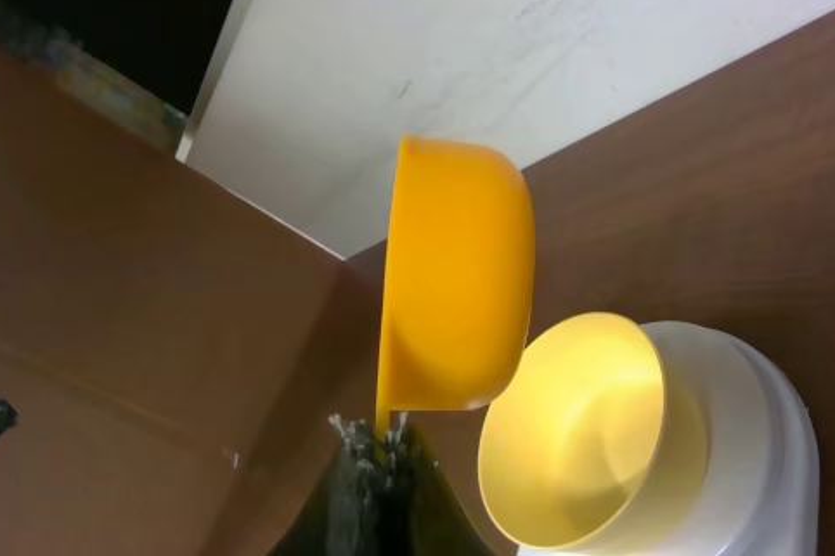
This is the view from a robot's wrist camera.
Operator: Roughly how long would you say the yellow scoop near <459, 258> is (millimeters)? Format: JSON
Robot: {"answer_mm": 55}
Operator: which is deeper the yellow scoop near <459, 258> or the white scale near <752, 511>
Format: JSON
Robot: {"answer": "white scale"}
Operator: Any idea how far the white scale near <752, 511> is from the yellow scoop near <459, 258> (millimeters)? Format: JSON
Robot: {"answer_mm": 212}
